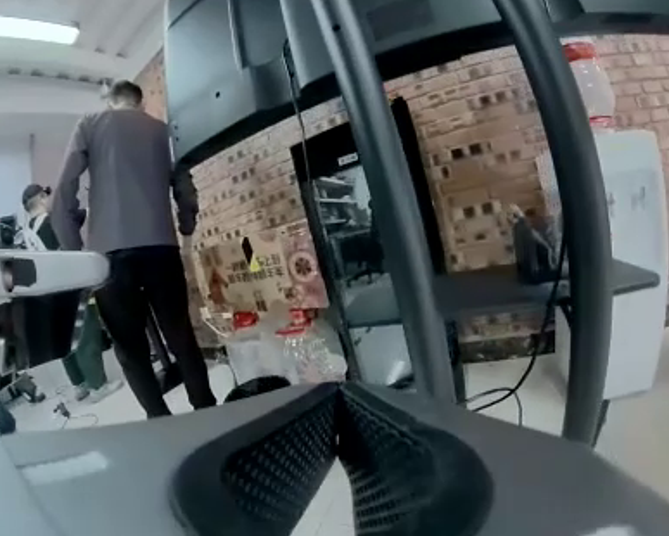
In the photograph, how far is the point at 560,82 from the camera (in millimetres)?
177

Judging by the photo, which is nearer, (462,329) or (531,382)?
(531,382)

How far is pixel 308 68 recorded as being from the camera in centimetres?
35.0

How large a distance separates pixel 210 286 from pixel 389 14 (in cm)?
110.6

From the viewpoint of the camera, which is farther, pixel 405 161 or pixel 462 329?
pixel 462 329

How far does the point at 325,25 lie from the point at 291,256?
2.215 ft

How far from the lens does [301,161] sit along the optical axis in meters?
0.754

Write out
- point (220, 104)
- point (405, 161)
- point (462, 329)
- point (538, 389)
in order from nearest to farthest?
point (405, 161), point (220, 104), point (538, 389), point (462, 329)

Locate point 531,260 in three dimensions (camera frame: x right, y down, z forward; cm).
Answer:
(29.0, -0.9, 32.7)

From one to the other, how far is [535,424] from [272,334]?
0.941 m

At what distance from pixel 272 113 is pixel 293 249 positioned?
0.476 m

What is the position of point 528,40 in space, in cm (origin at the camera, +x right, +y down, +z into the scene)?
(21.1, -24.8, 18.4)

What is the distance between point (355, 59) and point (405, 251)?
22.4 cm

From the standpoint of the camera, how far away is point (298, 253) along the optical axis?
33.02 inches

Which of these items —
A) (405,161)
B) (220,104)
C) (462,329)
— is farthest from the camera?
(462,329)

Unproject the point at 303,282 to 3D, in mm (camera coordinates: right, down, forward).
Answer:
(-103, 49, 858)

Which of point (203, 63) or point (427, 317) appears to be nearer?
point (427, 317)

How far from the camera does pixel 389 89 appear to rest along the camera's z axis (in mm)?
946

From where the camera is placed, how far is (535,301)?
268mm

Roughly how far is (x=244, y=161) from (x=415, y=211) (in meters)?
1.315

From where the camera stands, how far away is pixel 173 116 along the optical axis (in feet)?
1.609

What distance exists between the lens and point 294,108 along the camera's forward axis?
1.378 feet

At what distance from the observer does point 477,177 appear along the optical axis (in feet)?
2.964
